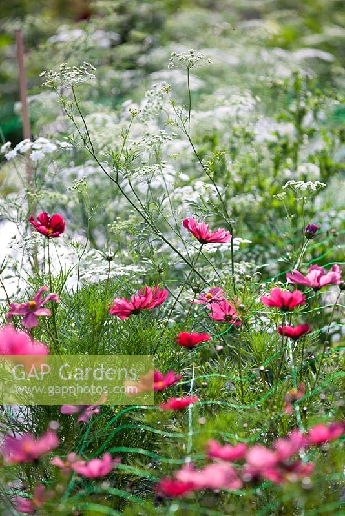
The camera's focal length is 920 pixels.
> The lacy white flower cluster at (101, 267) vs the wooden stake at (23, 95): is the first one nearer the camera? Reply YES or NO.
YES
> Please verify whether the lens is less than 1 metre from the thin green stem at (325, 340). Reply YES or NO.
NO
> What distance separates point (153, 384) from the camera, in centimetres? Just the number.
156.3
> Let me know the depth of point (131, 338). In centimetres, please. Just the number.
173.3
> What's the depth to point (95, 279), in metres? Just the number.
1.918
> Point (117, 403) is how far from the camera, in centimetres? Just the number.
168.6
